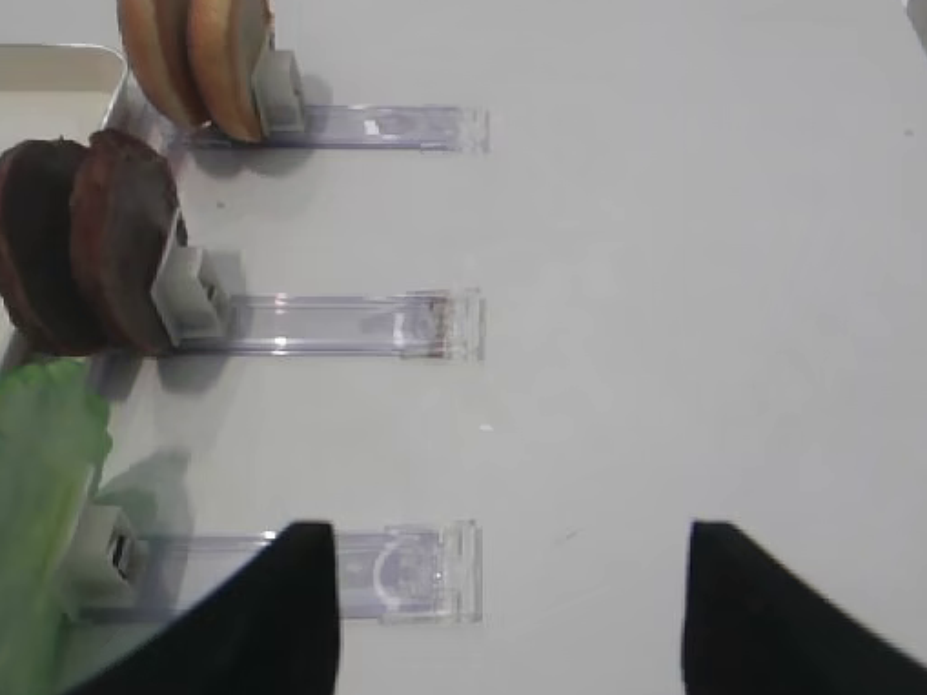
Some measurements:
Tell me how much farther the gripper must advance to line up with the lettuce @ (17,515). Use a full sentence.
The fingertips would draw even with the lettuce @ (17,515) after a forward move of 5.4 inches.
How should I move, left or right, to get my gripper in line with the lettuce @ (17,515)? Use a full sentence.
Compared with the jaws, the lettuce @ (17,515) is off to the left.
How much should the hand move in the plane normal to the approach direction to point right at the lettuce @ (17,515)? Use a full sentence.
To line the gripper up with the lettuce @ (17,515) in its own frame, it should move 5.9 inches to the left and 2.6 inches down.
